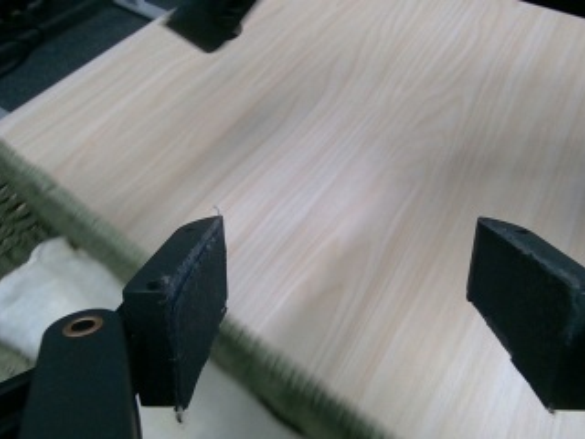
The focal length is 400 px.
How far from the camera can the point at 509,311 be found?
0.278ft

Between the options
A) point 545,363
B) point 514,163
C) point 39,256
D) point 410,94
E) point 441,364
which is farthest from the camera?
point 410,94

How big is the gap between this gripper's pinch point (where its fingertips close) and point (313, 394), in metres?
0.053

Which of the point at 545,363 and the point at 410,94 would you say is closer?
the point at 545,363

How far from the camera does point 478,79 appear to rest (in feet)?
1.320

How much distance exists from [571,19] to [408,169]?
0.326 m

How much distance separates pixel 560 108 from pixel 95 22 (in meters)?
1.908

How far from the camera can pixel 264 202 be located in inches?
12.88

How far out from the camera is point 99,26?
1730mm

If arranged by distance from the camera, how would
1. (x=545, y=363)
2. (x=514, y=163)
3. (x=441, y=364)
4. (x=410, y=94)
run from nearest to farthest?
(x=545, y=363) < (x=441, y=364) < (x=514, y=163) < (x=410, y=94)

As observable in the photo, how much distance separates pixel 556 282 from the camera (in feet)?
0.228

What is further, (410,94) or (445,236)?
(410,94)

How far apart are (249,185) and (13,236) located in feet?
0.595

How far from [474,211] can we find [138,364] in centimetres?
29.9

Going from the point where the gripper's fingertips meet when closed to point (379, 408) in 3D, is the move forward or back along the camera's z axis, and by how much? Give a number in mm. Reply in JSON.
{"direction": "forward", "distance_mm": 126}

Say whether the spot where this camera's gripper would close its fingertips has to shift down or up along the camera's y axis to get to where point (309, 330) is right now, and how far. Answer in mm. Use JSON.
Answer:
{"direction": "down", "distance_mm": 67}

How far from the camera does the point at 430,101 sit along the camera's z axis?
1.269ft

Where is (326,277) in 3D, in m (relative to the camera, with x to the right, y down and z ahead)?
(0.025, 0.042, 0.287)

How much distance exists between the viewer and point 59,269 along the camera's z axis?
0.279m

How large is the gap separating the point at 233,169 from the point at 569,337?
0.306 metres

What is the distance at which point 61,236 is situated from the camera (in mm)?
299

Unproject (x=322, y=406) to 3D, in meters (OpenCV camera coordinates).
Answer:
(0.010, 0.062, 0.131)

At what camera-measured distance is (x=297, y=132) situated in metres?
0.370

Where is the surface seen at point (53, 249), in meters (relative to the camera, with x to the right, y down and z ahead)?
(-0.168, 0.021, 0.289)

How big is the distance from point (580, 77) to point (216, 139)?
380 mm

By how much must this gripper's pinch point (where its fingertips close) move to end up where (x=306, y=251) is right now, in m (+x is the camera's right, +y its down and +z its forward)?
(-0.005, 0.017, 0.187)

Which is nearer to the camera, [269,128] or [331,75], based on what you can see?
[269,128]
